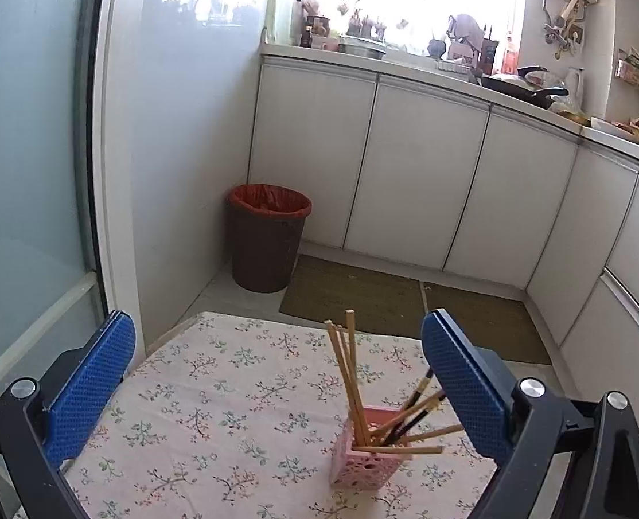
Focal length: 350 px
distance camera to the pink perforated holder located at [370, 464]: 36.8 centimetres.
the floral tablecloth located at [195, 416] observed depth: 44.9 centimetres.
distance from camera to the surface at [540, 249]: 122.9 centimetres.
the surface at [349, 460] camera distance: 36.0 centimetres.
sensor-to-surface at [352, 497] distance: 38.5 centimetres.
